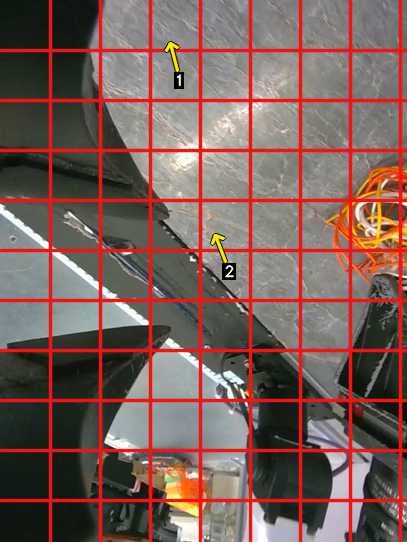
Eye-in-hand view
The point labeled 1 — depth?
About 19.5 cm from the camera.

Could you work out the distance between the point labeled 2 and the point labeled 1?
roughly 14.4 cm

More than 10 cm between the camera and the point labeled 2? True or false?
True

